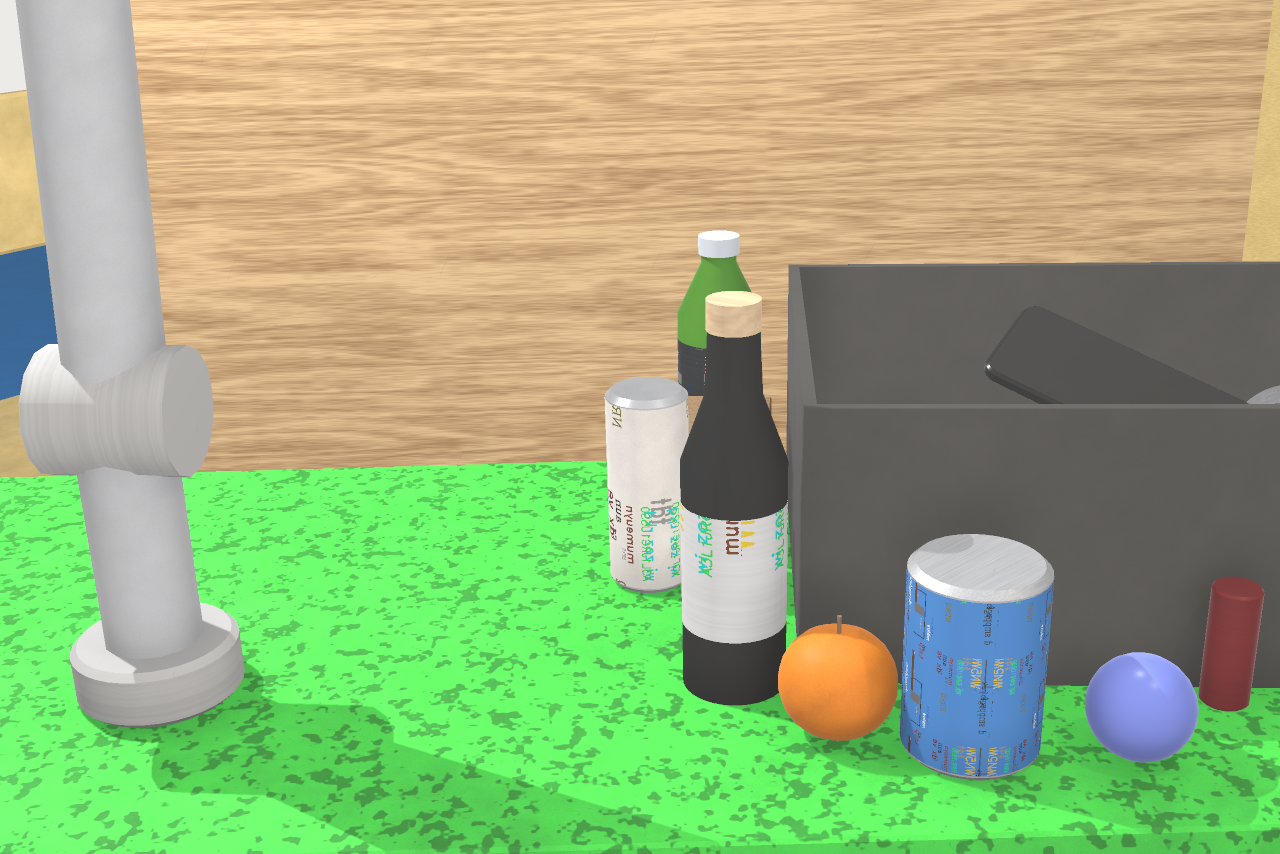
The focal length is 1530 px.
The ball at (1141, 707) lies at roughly 77.6 centimetres from the camera.
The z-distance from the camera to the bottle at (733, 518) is 82.5 centimetres.
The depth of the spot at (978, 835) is 75.1 centimetres.
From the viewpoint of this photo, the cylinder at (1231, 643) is 83.3 centimetres away.
